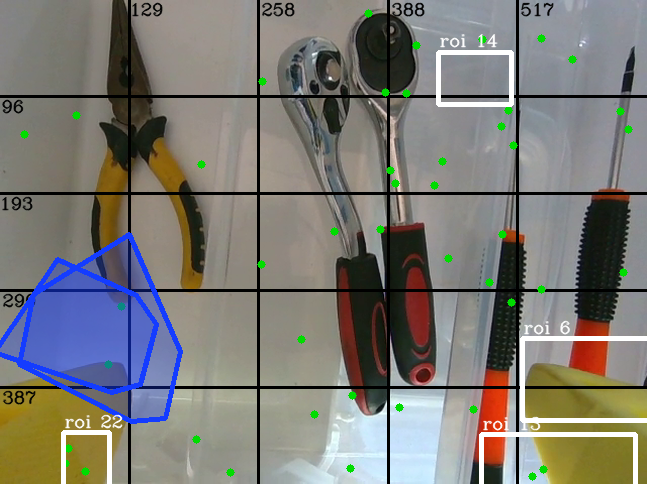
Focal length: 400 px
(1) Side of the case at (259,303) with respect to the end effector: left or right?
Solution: left
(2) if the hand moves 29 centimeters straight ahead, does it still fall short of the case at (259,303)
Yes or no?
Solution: no
